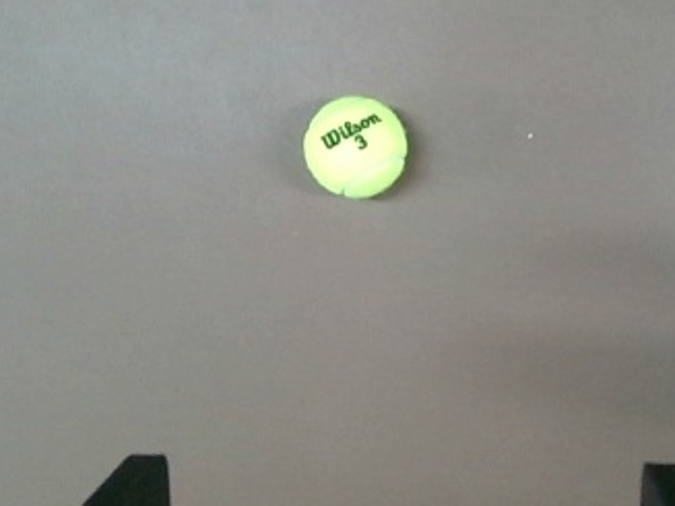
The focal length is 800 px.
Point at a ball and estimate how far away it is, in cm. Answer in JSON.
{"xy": [356, 143], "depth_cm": 51.9}
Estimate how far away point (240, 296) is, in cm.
58.9
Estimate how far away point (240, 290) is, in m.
0.588
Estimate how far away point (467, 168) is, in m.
0.584
